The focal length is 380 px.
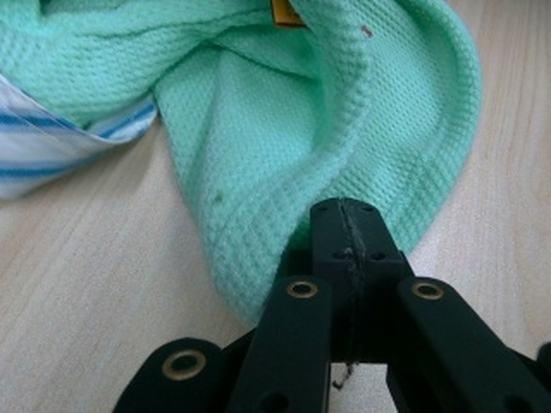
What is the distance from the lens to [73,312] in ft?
0.34

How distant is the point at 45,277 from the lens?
0.10 metres

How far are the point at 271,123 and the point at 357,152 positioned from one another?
0.087 feet

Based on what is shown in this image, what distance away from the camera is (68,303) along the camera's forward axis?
10.3cm

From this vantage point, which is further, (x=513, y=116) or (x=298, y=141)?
(x=513, y=116)

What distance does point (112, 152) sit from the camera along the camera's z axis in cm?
12.0

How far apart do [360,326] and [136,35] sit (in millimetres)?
95

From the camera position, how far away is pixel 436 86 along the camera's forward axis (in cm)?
13.3

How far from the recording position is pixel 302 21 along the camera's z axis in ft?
0.35

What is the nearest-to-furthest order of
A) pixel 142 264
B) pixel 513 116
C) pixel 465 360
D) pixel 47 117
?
pixel 465 360
pixel 47 117
pixel 142 264
pixel 513 116

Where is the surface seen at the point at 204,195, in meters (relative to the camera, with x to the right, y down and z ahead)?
(-0.017, -0.003, 0.093)

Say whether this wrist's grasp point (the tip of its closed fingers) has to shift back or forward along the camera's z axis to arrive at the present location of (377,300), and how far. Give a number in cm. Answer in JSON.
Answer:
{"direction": "back", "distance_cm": 3.7}

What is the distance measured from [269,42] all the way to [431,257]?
0.09 m

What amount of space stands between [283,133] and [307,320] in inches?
2.31

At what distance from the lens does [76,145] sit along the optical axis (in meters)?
0.10

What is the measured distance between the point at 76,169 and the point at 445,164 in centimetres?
11.1

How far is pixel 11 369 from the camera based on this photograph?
9.6 centimetres

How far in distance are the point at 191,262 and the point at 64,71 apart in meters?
0.06

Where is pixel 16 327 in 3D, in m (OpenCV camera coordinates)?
(-0.065, 0.031, 0.100)

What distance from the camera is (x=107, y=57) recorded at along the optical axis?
102 mm

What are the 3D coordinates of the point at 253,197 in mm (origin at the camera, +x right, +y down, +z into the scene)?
(-5, -2, 91)

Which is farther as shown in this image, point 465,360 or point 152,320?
point 152,320

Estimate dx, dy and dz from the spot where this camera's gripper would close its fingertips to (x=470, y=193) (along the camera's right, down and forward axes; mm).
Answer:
(51, -12, 16)

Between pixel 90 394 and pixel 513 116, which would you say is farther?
pixel 513 116

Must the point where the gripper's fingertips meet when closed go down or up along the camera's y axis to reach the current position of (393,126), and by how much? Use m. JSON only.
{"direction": "up", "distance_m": 0.033}

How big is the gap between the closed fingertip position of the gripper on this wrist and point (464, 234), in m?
0.05

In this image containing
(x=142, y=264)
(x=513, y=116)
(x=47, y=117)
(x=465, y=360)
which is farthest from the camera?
(x=513, y=116)
